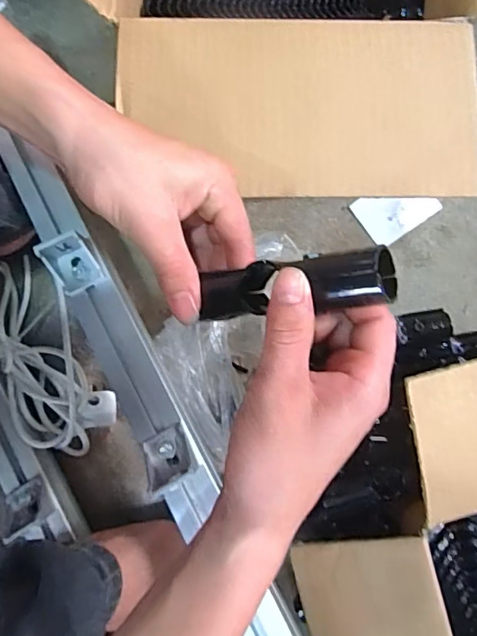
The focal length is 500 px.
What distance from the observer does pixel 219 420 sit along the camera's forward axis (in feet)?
1.747

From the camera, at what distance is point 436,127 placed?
32.9 centimetres

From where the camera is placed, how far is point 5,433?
0.554 m

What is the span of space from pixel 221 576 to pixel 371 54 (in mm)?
331

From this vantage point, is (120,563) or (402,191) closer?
(402,191)

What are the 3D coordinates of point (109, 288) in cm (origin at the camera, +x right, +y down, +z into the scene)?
(-11.3, -3.1, 45.4)

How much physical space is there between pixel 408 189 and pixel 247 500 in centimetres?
22.7

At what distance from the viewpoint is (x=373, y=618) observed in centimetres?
45.8

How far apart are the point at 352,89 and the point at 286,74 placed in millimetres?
48

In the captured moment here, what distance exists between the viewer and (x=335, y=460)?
0.247 meters

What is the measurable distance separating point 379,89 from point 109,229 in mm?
381

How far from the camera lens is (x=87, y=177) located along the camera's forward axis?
265 millimetres

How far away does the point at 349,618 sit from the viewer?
46.9cm

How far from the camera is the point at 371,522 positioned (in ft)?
1.664

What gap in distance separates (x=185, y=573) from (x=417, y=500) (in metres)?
0.298

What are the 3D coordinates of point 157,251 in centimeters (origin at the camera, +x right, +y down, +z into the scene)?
(-4.3, -3.8, 27.3)

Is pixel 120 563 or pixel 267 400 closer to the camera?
pixel 267 400

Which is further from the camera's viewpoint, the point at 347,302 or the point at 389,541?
the point at 389,541

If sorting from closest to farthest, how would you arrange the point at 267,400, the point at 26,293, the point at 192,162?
the point at 267,400
the point at 192,162
the point at 26,293

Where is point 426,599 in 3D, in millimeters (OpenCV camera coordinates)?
(155, 223, 430)

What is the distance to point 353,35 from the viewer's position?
33.0cm

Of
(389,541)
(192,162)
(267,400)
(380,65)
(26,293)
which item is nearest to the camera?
(267,400)

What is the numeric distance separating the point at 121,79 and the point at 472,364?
0.334 m
